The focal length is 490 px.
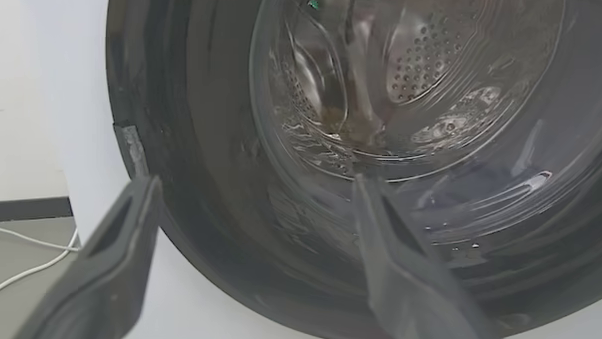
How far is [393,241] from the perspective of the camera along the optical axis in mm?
84

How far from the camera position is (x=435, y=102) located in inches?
17.87

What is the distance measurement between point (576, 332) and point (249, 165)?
0.425m

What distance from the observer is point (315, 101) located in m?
0.424

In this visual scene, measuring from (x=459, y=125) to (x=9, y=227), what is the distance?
1034 mm

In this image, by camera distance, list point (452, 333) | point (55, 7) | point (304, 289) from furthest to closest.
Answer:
point (304, 289) → point (55, 7) → point (452, 333)

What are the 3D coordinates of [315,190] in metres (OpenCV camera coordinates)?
(0.012, 0.018, 0.429)

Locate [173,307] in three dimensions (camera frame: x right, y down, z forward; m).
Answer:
(-0.122, 0.132, 0.465)

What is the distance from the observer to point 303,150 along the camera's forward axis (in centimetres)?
42.9

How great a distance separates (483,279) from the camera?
0.448 m

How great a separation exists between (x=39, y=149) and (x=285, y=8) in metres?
0.863

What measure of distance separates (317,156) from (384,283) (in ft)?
1.168

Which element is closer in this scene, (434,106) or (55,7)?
(55,7)

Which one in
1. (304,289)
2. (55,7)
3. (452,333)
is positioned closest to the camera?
(452,333)

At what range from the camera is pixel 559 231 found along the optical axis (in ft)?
1.446

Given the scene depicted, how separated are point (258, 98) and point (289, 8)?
7.2 centimetres

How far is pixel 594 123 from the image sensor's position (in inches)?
16.70

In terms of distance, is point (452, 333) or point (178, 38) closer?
point (452, 333)

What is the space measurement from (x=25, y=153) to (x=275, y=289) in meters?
0.844

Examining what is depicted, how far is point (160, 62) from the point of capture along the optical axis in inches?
12.83

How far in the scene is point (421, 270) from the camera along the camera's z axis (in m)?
0.076

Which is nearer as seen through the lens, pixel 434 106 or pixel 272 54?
pixel 272 54

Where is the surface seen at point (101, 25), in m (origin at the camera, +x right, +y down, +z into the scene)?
(-0.139, -0.101, 0.330)
